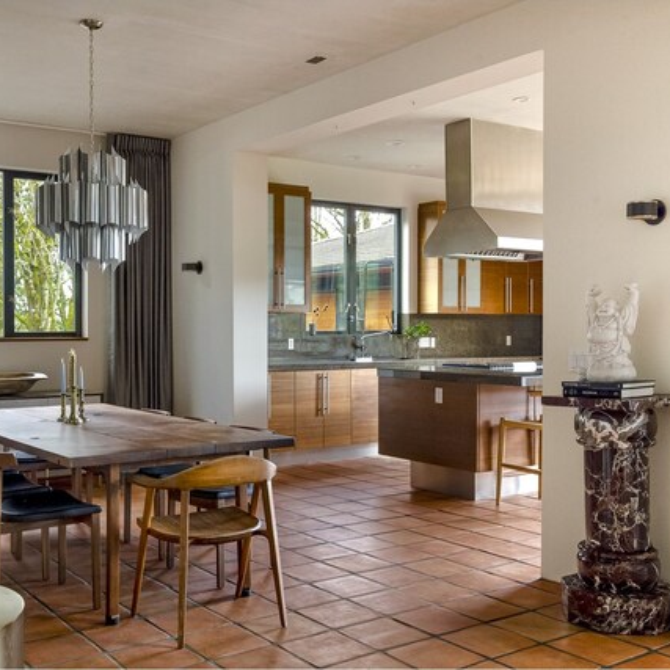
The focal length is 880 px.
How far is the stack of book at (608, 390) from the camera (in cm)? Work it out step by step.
Edge pixels: (562, 388), (655, 390)
True span: about 37.0 cm
Span in the image = sqrt((655 - 562)^2 + (390 - 388)^2) = 93 px
Distance = focal length * true span / span in the image = 880 * 37.0 / 93 = 350.1 cm
